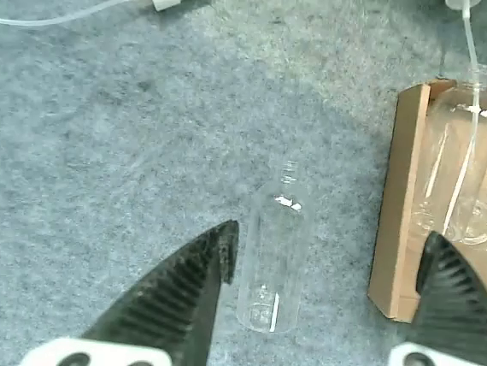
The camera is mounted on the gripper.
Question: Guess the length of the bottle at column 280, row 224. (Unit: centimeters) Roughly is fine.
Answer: Best guess, 13 centimeters.

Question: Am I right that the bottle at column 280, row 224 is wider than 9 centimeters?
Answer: No.

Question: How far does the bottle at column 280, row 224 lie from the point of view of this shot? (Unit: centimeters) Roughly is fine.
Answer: It's about 28 centimeters away.

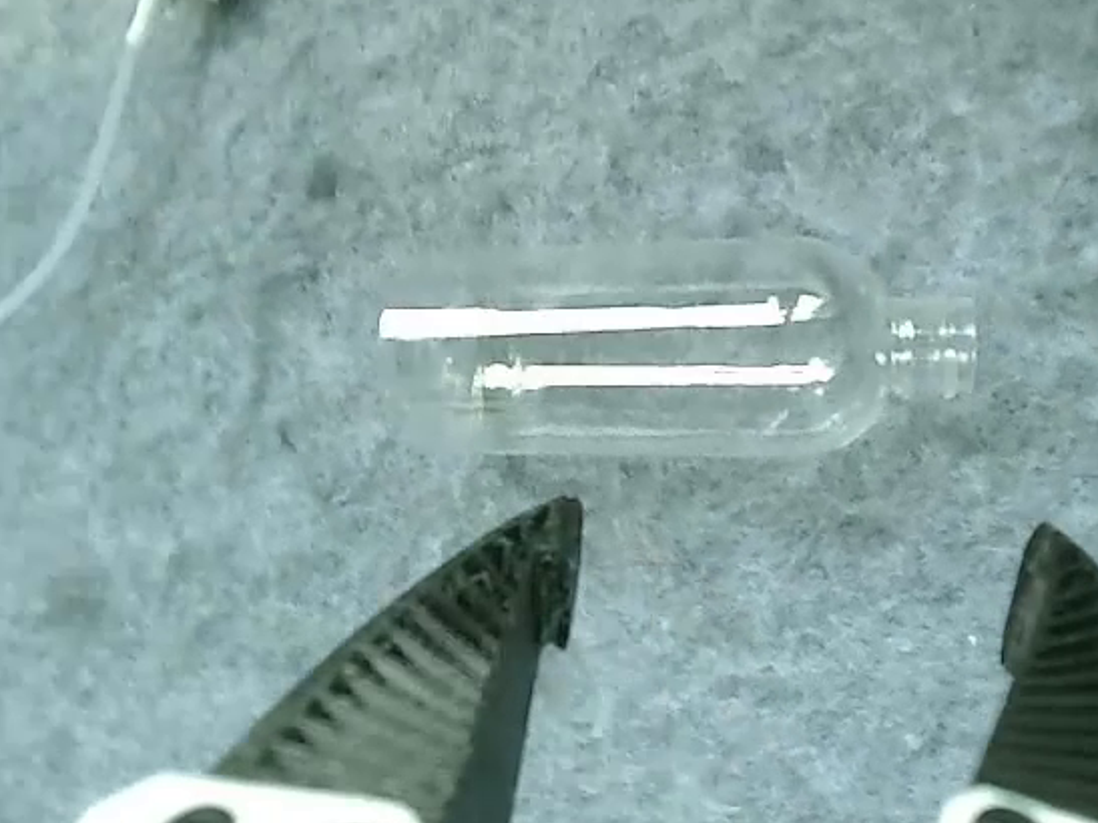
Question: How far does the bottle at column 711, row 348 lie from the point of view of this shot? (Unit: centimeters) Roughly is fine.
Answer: It's about 20 centimeters away.

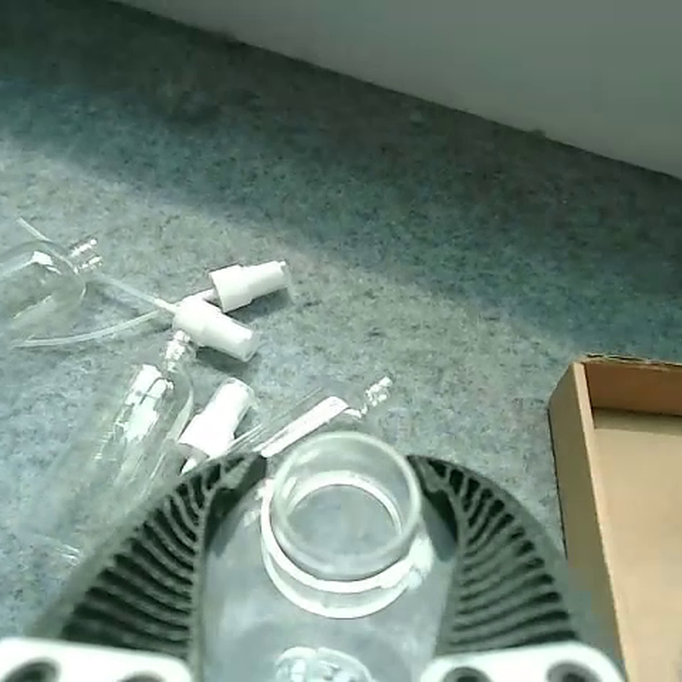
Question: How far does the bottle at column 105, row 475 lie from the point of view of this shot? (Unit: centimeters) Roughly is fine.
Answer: It's about 30 centimeters away.

